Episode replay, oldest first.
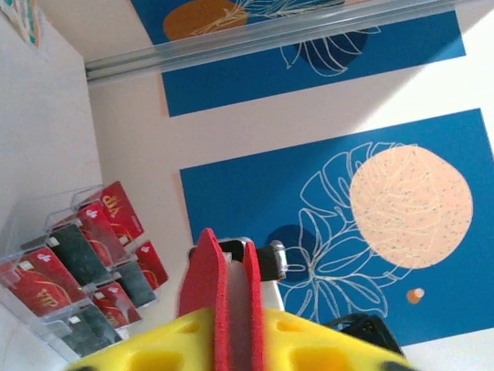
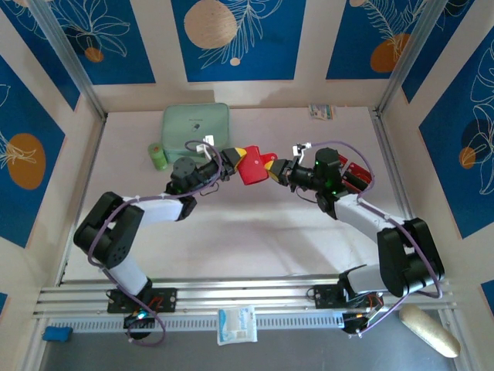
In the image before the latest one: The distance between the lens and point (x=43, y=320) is 36 centimetres.
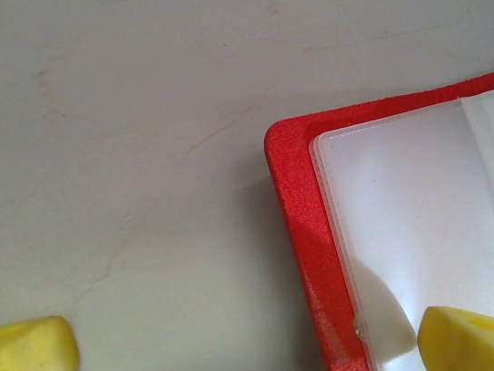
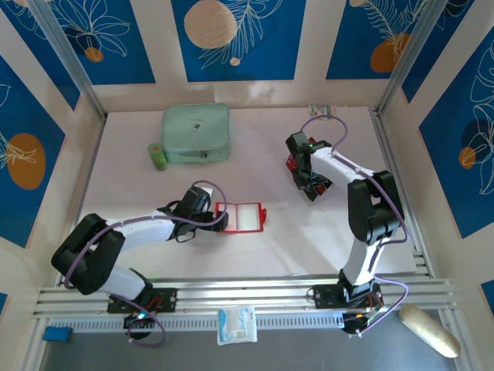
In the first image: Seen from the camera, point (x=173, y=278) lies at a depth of 69 centimetres.
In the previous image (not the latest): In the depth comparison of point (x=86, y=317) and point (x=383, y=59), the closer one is point (x=86, y=317).
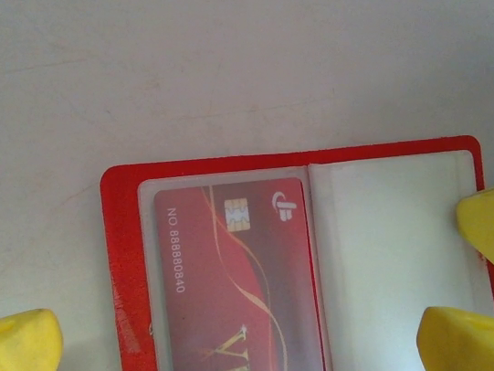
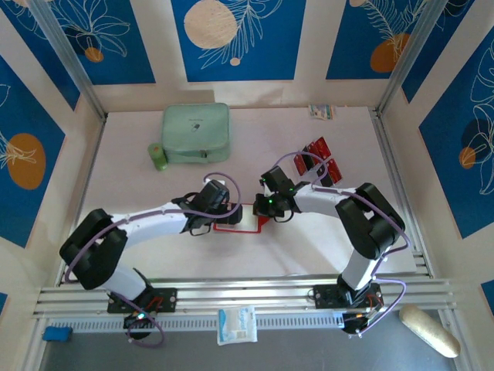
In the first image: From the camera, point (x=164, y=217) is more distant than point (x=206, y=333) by 63 centimetres.
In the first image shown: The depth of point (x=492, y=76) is 76 centimetres.
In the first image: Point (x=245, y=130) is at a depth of 73 centimetres.
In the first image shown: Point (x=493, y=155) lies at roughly 74 centimetres from the camera.
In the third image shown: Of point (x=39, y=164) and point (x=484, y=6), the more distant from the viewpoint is point (x=484, y=6).
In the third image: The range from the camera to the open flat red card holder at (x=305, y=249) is 9 centimetres.
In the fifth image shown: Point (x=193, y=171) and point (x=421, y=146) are 10 centimetres apart.
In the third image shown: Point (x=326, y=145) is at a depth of 10 centimetres.
